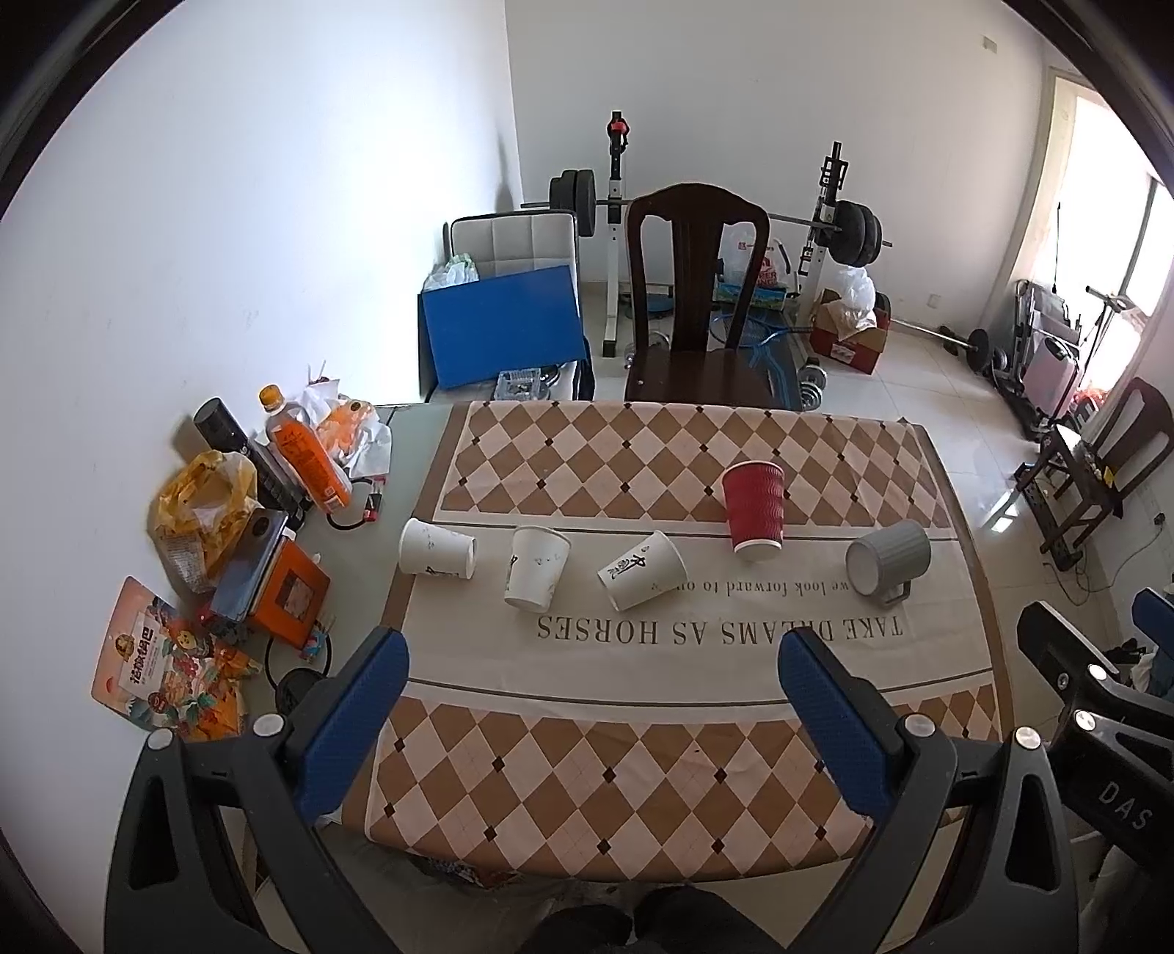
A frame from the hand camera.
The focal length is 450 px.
Question: To set a cup at the far right of the pair in the image, next to which object should it go, the red ribbed paper cup at (752, 485) or the orange bottle at (295, 439)?
Answer: the red ribbed paper cup

Question: Going by the picture, should the yellow bag at (202, 511) be shifted left or right to make it less off-centre?
Answer: right

Question: Is there more horizontal room between the orange bottle at (295, 439) and the left edge of the photo than between it and the right edge?
Answer: no

